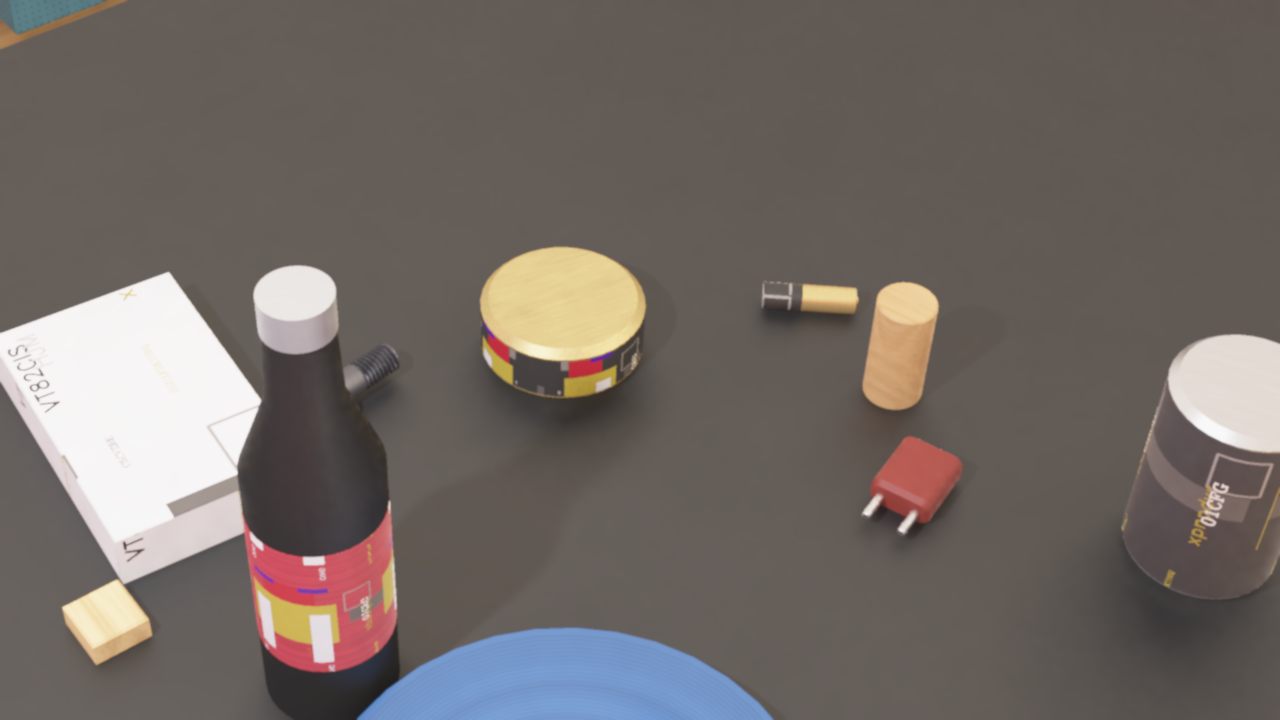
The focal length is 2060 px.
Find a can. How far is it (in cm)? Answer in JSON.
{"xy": [562, 322], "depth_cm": 104.5}
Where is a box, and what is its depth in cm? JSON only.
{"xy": [136, 420], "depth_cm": 98.9}
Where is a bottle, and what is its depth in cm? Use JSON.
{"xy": [316, 513], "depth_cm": 80.7}
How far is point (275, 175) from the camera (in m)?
1.173
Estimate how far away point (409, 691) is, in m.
0.898
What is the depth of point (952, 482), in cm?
101.0
